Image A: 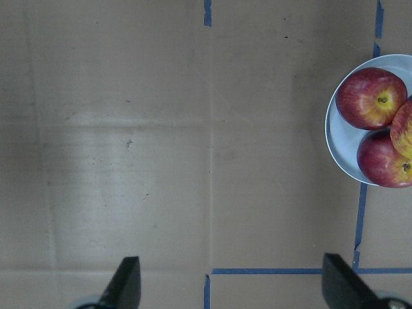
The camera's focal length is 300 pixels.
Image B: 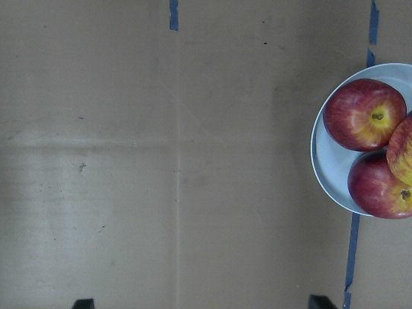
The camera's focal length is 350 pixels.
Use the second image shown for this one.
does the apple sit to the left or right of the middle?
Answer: right
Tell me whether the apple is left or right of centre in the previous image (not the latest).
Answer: right
